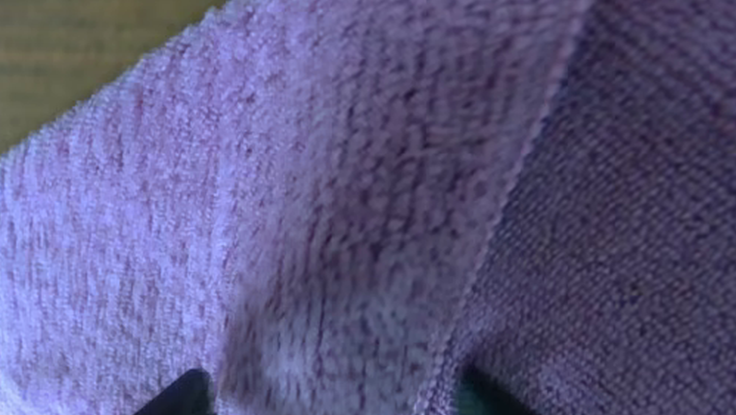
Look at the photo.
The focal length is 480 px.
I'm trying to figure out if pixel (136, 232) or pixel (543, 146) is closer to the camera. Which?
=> pixel (543, 146)
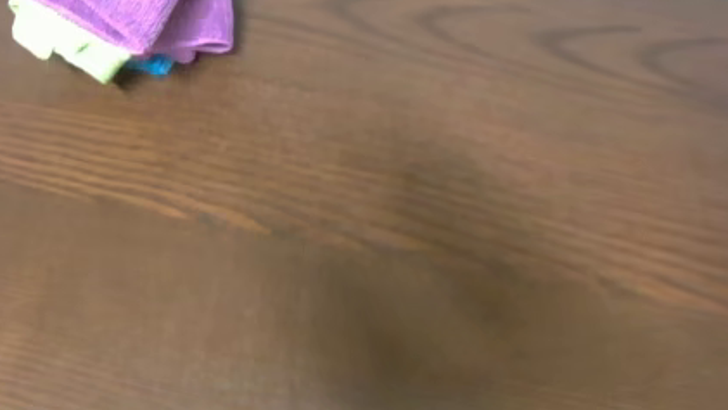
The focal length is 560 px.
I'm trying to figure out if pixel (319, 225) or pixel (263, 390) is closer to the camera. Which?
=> pixel (263, 390)
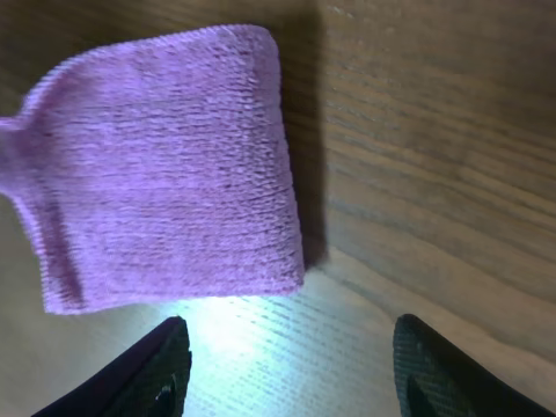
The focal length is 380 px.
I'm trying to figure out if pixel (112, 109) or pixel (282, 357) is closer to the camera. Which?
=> pixel (112, 109)
